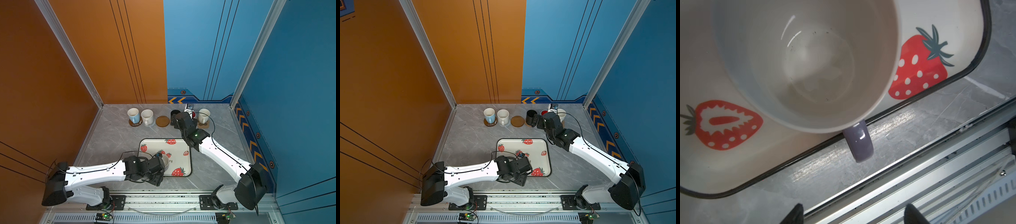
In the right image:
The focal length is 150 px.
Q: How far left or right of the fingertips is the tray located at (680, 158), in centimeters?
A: Left 16.6 cm.
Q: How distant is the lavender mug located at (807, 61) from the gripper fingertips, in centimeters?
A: 12.9 cm.
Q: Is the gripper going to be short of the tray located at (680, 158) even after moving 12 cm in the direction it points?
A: No.
